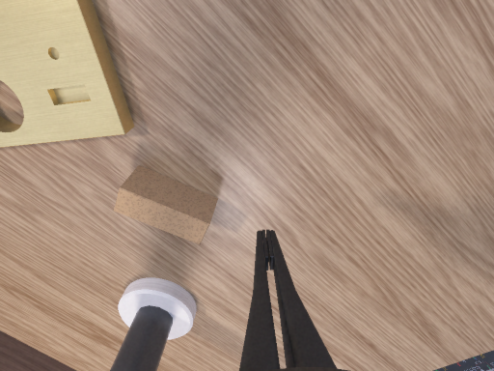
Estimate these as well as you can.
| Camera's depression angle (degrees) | 58 |
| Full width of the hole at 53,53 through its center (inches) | 0.3 |
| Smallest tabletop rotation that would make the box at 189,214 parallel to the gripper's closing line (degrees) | 25 |
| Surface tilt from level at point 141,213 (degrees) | 0 |
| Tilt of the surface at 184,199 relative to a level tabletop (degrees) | 90 |
